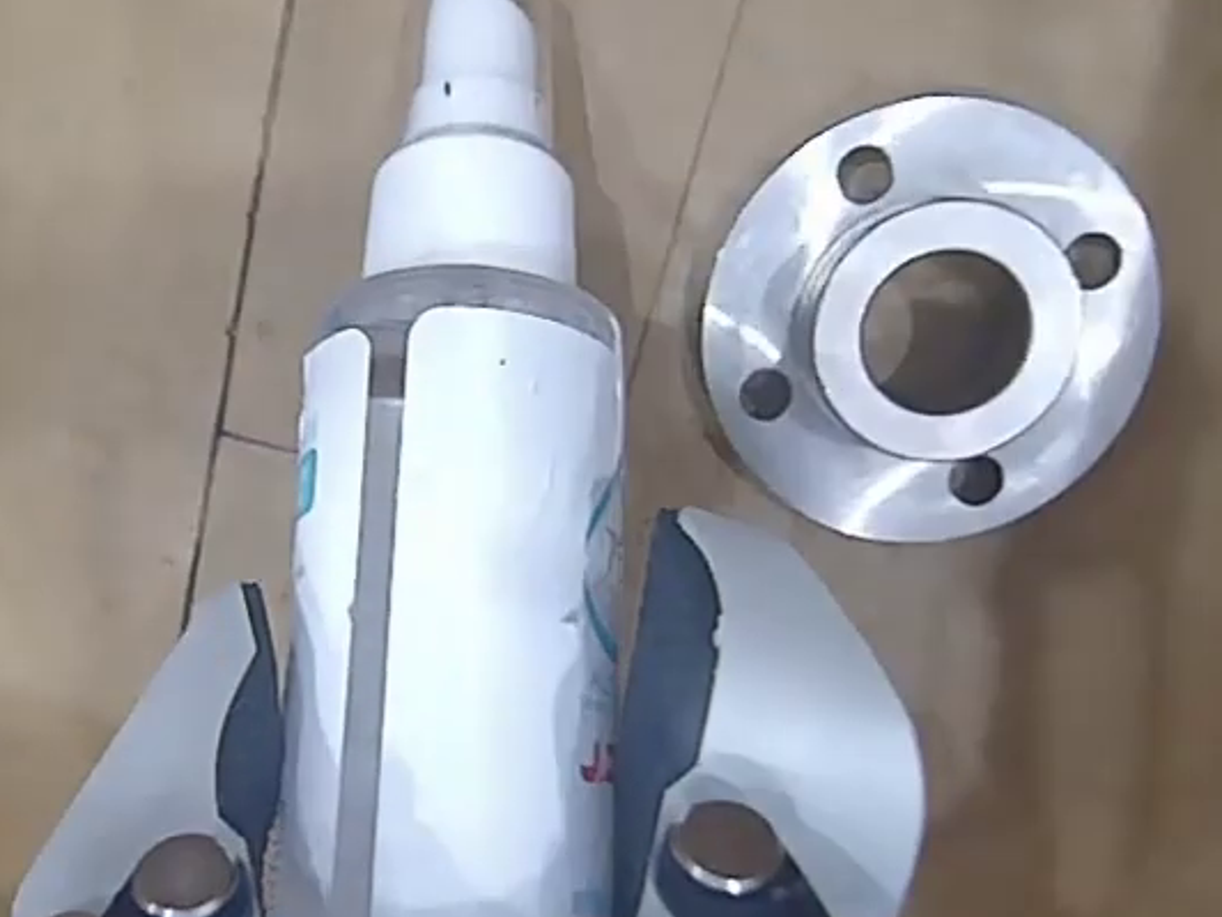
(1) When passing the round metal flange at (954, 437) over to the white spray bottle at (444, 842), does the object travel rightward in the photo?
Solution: no
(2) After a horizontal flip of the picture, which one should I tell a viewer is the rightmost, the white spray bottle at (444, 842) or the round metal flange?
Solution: the white spray bottle
